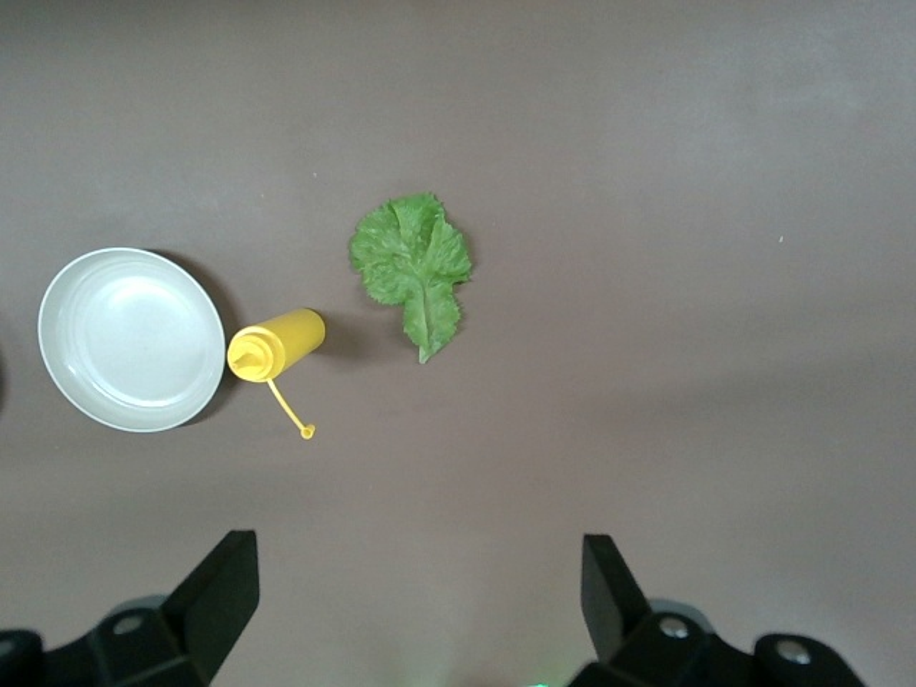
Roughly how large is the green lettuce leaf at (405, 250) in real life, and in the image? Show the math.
Physical span ≈ 14.5 cm
Edge pixels: (378, 209), (456, 325)
Span in pixels = √((456 − 378)² + (325 − 209)²) = 140 px
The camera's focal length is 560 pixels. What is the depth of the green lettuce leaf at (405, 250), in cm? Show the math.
Distance = focal length × physical span / span in pixels = 560 × 14.5 / 140 = 58.0 cm
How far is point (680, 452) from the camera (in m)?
0.606
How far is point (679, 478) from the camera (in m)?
0.613
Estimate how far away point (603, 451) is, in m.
0.612
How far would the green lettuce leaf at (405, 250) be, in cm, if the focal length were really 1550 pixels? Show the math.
Distance = focal length × physical span / span in pixels = 1550 × 14.5 / 140 = 160.5 cm
